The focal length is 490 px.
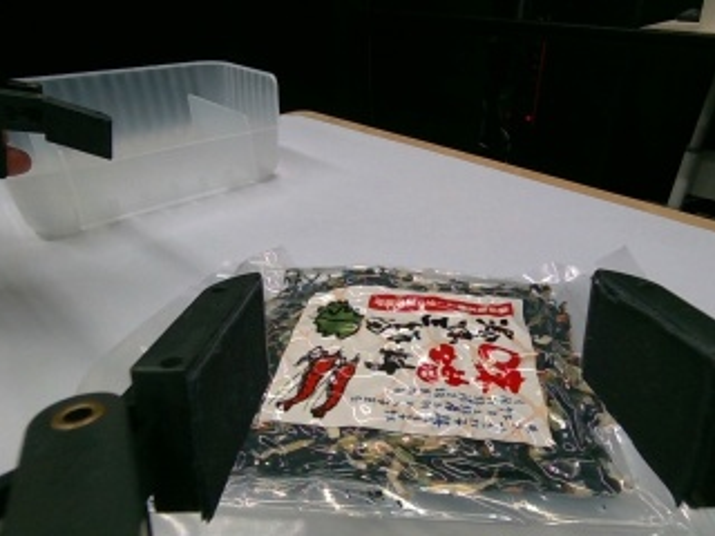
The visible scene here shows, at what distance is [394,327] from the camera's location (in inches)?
9.75

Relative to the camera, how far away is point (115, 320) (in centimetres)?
28.6

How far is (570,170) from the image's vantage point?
1895 mm

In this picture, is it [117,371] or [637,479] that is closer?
[637,479]

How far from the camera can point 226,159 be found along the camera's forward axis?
1.432ft

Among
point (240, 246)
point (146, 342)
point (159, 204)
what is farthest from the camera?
point (159, 204)

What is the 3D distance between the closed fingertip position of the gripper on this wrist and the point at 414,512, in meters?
0.097

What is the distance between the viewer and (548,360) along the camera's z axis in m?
0.226

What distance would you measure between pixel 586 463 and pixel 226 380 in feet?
0.521

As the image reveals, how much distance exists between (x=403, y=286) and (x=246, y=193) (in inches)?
8.75

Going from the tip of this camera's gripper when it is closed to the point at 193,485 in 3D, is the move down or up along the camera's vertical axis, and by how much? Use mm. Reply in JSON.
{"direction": "down", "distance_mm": 24}

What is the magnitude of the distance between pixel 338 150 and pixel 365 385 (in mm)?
383

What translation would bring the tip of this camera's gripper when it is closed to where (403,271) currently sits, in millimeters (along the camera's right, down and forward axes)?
(14, -4, 187)

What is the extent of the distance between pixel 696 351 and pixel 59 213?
1.331 feet

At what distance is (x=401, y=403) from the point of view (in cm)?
20.5

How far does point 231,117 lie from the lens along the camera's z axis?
46.6 cm

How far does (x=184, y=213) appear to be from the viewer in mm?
412

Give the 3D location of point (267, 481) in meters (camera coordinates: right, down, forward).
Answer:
(-0.033, 0.080, 0.183)

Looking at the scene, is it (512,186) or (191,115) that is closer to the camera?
(512,186)

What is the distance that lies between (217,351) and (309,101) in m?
1.580

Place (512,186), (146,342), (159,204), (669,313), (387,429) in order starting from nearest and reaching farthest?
1. (669,313)
2. (387,429)
3. (146,342)
4. (159,204)
5. (512,186)

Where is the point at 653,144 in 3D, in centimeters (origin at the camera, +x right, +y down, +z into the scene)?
(118.7, -49.7, 187.4)

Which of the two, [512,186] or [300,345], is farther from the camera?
[512,186]

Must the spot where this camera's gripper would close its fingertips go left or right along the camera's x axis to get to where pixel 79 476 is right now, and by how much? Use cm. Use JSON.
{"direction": "left", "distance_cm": 4.4}

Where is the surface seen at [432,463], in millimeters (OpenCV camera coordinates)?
(28, 74, 181)

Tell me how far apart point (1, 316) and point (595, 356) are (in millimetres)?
323

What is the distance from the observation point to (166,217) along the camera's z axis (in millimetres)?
404
